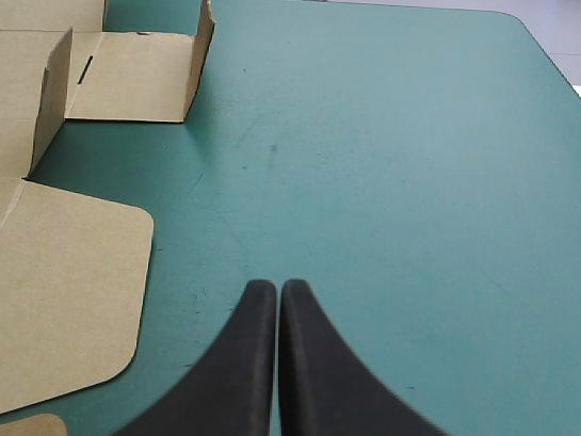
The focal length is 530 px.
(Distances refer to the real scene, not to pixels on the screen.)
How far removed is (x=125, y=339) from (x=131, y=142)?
0.197m

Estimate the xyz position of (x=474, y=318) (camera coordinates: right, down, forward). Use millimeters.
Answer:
(113, 61, 336)

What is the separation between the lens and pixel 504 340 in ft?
1.069

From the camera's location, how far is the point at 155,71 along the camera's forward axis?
0.530 m

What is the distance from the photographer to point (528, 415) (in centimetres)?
29.3

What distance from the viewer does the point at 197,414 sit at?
0.070 m

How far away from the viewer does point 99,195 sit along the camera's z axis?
1.274 ft

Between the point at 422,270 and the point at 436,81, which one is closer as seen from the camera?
the point at 422,270

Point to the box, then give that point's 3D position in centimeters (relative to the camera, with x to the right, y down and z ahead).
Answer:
(29, 279), at (-16.1, 3.8, 32.5)

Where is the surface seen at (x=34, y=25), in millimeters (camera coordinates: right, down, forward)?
(-293, -221, 584)

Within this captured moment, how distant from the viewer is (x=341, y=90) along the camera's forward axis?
530 mm

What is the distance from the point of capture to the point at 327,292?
0.339m

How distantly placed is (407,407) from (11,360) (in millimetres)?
272

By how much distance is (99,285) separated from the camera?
326 millimetres

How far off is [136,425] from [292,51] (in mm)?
564

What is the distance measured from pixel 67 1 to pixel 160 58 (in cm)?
17.1

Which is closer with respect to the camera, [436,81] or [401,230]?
[401,230]

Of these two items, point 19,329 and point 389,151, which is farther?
point 389,151
